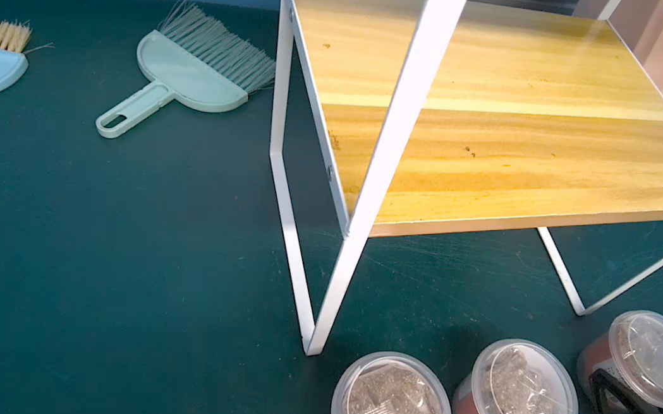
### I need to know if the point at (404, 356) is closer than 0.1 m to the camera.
no

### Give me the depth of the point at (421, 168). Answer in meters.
0.233 m

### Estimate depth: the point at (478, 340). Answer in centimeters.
35.5 cm

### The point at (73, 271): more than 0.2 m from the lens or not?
yes

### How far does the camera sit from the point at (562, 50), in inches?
13.4 in

